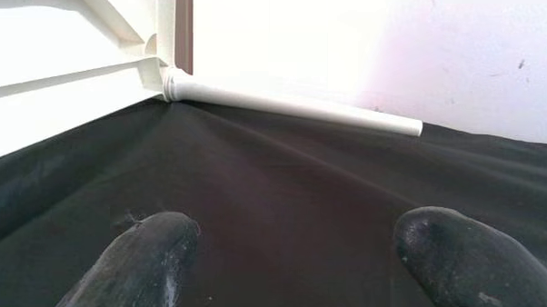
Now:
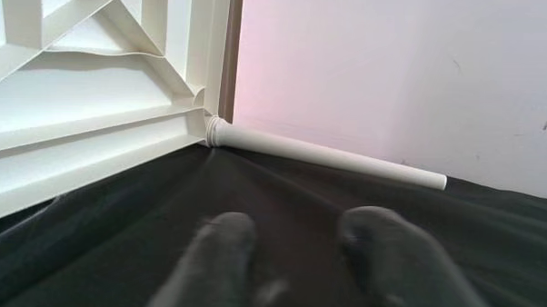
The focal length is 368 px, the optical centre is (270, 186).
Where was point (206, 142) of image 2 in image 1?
[164, 96]
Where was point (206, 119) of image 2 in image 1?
[162, 70]
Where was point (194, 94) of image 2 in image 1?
[145, 40]
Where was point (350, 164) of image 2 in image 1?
[322, 114]
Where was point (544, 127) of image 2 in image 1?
[520, 66]
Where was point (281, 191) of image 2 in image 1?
[248, 145]
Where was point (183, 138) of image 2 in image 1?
[136, 92]
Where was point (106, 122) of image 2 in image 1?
[35, 72]
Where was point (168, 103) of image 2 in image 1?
[115, 52]
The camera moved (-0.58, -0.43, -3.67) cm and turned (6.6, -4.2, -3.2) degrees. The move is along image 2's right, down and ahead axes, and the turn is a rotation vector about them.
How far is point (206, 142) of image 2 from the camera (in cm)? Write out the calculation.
In image 1: (164, 96)
Lens distortion: small
With the camera's turn undone = (164, 96) rotated by (-6.6, 4.2, 3.2) degrees = (198, 136)
Disparity in x = 198 - 206 = -8 px, too small to triangulate
Estimated depth ≈ 61.2 cm
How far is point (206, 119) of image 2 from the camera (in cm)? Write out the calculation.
In image 1: (162, 70)
Lens distortion: small
With the camera's turn undone = (162, 70) rotated by (-6.6, 4.2, 3.2) degrees = (199, 112)
Disparity in x = 199 - 206 = -7 px, too small to triangulate
Estimated depth ≈ 60.2 cm
